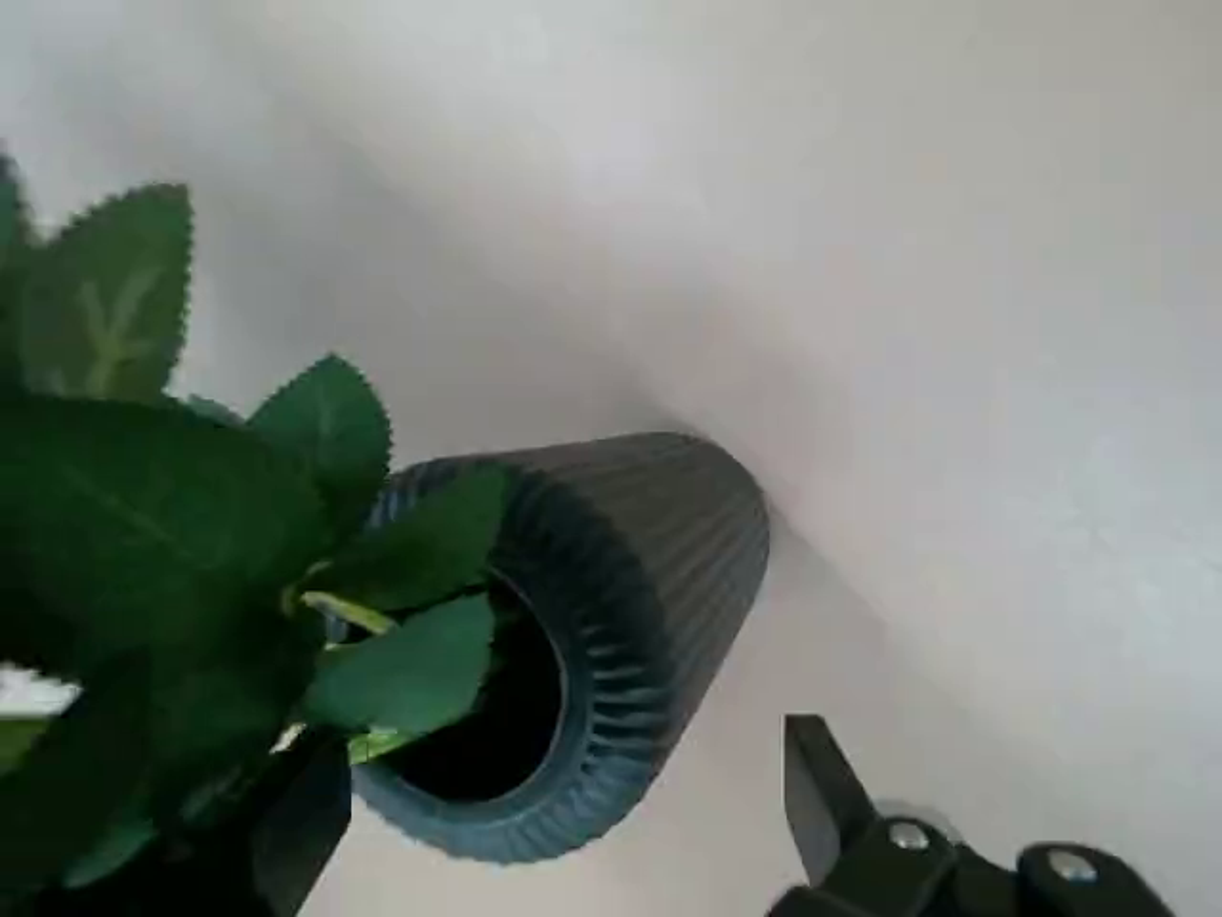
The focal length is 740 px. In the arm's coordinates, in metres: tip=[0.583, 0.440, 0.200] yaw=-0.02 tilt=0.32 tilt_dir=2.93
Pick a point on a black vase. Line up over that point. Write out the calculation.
Black vase: at (631, 558)
Spot straight below the gripper: (615, 676)
Offset right in the picture ≈ 0.000 m
Offset up in the picture ≈ 0.027 m
Picture right, in the arm's axes = (cos(yaw), sin(yaw)) = (cos(-0.02), sin(-0.02)) = (1.000, -0.020)
Picture up, in the arm's axes = (-sin(yaw), cos(yaw)) = (0.020, 1.000)
Move = offset right × picture right + offset up × picture up = 0.000 × (1.000, -0.020) + 0.027 × (0.020, 1.000) = (0.001, 0.027) m
New position = tip + move = (0.583, 0.440) + (0.001, 0.027) = (0.584, 0.467) m
Distance to move = √(0.001² + 0.027²) = 0.027 m
Lined up to begin with (within 0.02 m)? 0.027 ≥ 0.02, so no
